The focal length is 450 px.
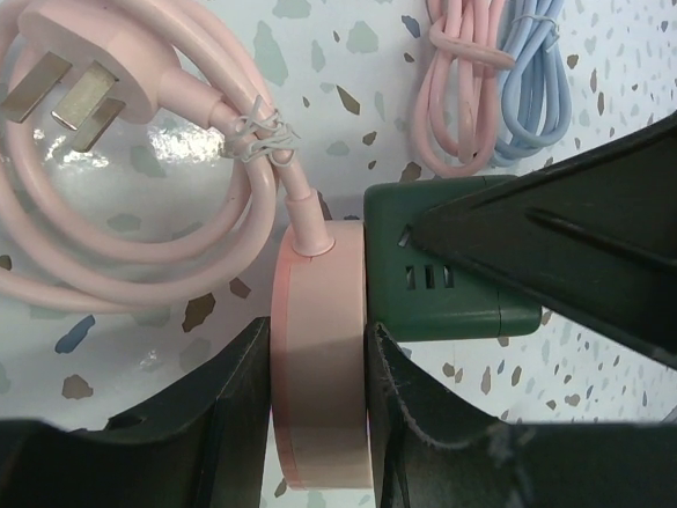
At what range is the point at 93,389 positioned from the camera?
0.17m

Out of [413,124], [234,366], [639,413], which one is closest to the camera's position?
[234,366]

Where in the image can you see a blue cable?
[539,76]

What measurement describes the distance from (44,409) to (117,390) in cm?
2.4

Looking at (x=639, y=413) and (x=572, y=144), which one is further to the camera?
(x=639, y=413)

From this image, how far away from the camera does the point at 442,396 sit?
0.09 meters

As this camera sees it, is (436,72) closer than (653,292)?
No

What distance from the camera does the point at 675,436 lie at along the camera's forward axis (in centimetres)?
3.3

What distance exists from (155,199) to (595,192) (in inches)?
6.04

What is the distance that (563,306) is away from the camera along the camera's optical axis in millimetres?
124

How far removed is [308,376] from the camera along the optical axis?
0.433 ft

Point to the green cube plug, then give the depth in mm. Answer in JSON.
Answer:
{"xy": [429, 262], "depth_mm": 149}

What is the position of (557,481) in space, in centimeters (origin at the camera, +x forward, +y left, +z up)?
(3.1, -1.5, -1.6)

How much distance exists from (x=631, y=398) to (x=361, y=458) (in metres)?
0.49

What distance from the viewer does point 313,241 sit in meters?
0.14

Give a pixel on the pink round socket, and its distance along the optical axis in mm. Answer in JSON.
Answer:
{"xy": [319, 319], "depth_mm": 134}

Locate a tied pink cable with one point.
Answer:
[464,76]

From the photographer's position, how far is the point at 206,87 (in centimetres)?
11.6

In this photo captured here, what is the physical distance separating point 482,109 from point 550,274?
14.5cm

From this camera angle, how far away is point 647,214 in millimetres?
119

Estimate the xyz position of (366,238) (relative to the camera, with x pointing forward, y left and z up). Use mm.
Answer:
(156, -10, 5)
